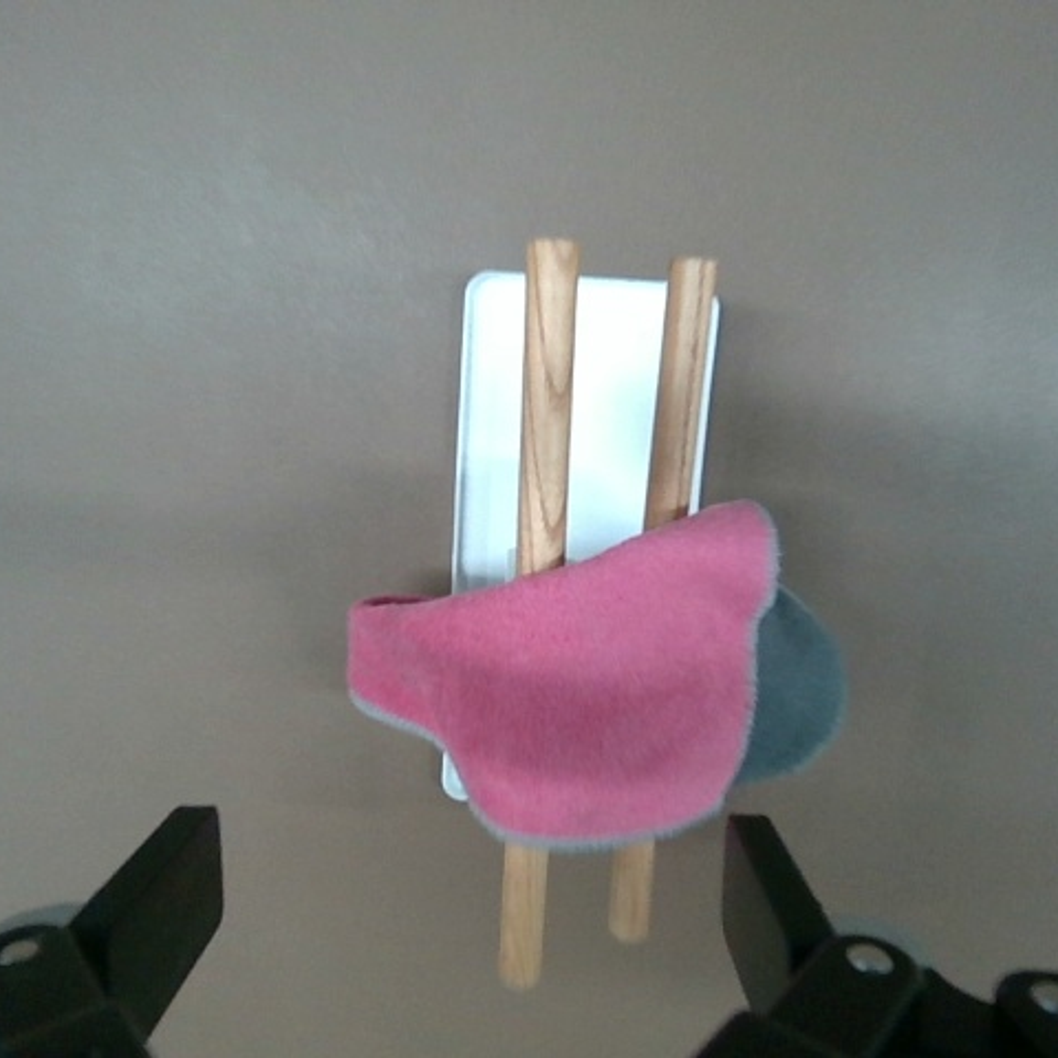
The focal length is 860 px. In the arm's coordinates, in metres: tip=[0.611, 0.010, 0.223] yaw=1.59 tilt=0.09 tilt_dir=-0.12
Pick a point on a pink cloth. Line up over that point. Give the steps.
Pink cloth: at (589, 688)
Going straight down, the gripper lands at: (498, 694)
Error right in the image ≈ 0.027 m
Error up in the image ≈ 0.001 m
Image right, in the arm's axes = (cos(yaw), sin(yaw)) = (cos(1.59), sin(1.59)) = (-0.019, 1.000)
Image up, in the arm's axes = (-sin(yaw), cos(yaw)) = (-1.000, -0.019)
Move = error right × image right + error up × image up = 0.027 × (-0.019, 1.000) + 0.001 × (-1.000, -0.019) = (-0.002, 0.027) m
Goal = tip + move = (0.611, 0.010) + (-0.002, 0.027) = (0.609, 0.037) m
Length of the move = √((-0.002)² + 0.027²) = 0.027 m
Lined up before the move (within 0.02 m)? 0.027 ≥ 0.02, so no
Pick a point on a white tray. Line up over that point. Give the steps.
White tray: at (618, 309)
Going straight down, the gripper lands at: (498, 694)
Error right in the image ≈ 0.047 m
Error up in the image ≈ 0.120 m
Image right, in the arm's axes = (cos(yaw), sin(yaw)) = (cos(1.59), sin(1.59)) = (-0.019, 1.000)
Image up, in the arm's axes = (-sin(yaw), cos(yaw)) = (-1.000, -0.019)
Move = error right × image right + error up × image up = 0.047 × (-0.019, 1.000) + 0.120 × (-1.000, -0.019) = (-0.121, 0.045) m
Goal = tip + move = (0.611, 0.010) + (-0.121, 0.045) = (0.490, 0.055) m
Length of the move = √((-0.121)² + 0.045²) = 0.129 m
Lined up before the move (within 0.02 m)? 0.129 ≥ 0.02, so no
